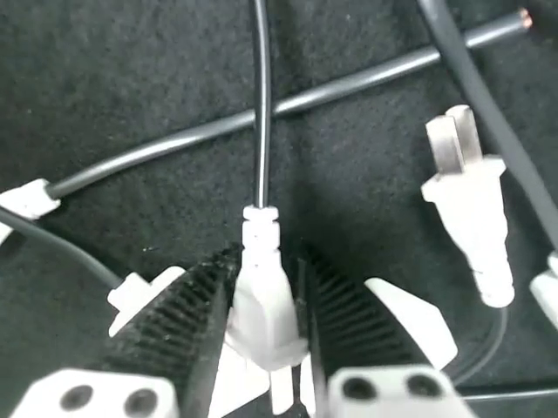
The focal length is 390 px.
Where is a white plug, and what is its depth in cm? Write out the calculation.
Position in the image: (262, 330)
Edges: (230, 317), (293, 303)
Size in pixels = sqrt((293 - 230)^2 + (317 - 303)^2) = 65 px
Physical size: about 1.9 cm
Distance = focal length * physical size / size in pixels = 390 * 1.9 / 65 = 11.4 cm
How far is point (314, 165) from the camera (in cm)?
11.2
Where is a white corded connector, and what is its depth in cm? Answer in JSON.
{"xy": [28, 200], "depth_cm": 11.7}
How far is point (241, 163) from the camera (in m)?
0.112
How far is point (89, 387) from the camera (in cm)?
7.5
